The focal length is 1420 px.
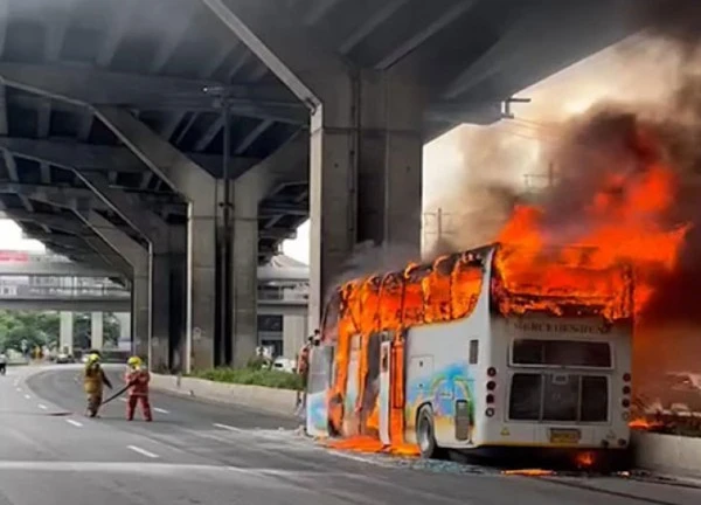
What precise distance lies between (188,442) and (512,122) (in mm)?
15391

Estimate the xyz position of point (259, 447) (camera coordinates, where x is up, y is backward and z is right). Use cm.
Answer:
(-323, -2353, -150)

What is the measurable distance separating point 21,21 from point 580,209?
24191 mm

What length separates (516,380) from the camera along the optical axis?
18.7m

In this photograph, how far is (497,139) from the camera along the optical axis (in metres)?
35.3

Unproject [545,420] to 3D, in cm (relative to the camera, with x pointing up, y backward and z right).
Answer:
(-224, -1889, 260)

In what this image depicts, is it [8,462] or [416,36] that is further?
[416,36]

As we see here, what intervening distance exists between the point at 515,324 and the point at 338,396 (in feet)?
19.8

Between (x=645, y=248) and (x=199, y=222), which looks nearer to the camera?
(x=645, y=248)

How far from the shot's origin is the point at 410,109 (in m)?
36.6

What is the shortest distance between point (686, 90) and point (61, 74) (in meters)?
29.1

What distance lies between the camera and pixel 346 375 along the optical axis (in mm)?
23578

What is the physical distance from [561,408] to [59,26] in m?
26.2

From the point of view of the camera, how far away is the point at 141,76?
4806cm

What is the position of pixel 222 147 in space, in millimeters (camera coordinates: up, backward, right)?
(4847, -65625, -5930)

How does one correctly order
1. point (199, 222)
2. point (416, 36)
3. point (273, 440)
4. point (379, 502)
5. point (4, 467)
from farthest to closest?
point (199, 222), point (416, 36), point (273, 440), point (4, 467), point (379, 502)

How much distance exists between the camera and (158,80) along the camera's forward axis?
48.3 metres

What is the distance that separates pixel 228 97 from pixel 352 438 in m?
26.3

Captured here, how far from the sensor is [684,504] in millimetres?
15055

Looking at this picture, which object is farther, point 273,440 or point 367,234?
point 367,234

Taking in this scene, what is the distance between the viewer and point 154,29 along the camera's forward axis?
1602 inches

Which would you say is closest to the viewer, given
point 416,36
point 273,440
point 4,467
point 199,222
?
point 4,467

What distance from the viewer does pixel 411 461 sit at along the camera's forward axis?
66.9 feet
